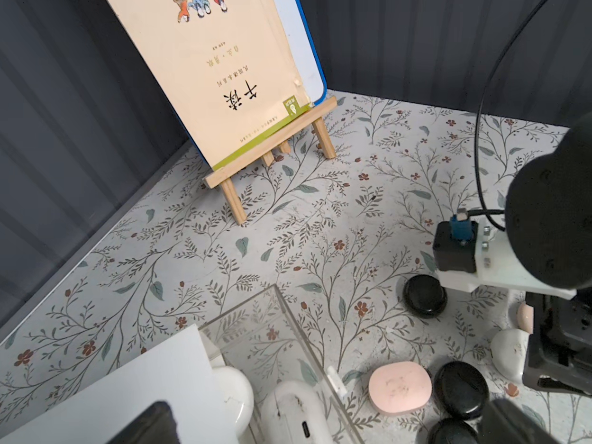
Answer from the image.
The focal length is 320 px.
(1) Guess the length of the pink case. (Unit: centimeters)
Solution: 5.8 centimeters.
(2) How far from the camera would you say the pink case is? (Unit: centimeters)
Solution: 29.4 centimeters.
